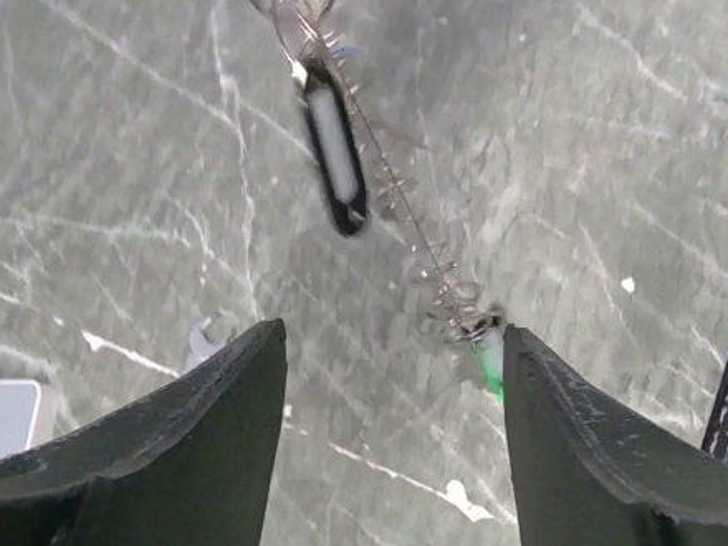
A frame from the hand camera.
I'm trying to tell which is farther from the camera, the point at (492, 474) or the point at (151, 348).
the point at (151, 348)
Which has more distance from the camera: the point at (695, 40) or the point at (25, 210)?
the point at (25, 210)
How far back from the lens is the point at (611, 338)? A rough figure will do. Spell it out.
forty-six centimetres
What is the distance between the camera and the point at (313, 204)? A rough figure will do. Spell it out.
fifty-four centimetres
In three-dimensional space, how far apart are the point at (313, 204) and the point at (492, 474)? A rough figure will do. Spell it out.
twenty-three centimetres
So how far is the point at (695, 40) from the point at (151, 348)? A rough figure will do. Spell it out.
forty-six centimetres
